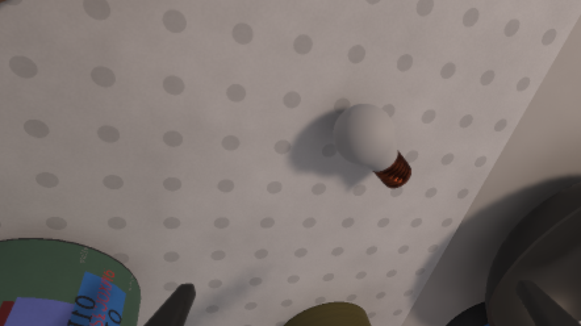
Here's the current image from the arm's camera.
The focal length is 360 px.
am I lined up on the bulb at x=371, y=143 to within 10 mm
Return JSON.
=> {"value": false}
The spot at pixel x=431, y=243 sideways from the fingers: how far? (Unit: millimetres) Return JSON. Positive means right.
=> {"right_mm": 55}
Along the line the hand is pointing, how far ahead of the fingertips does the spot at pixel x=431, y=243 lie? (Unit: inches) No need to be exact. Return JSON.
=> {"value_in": 3}
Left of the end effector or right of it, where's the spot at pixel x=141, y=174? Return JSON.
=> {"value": "left"}
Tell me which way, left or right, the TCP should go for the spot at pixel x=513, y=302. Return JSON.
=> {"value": "right"}
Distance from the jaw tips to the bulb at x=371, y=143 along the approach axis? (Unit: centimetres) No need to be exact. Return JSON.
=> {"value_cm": 4}
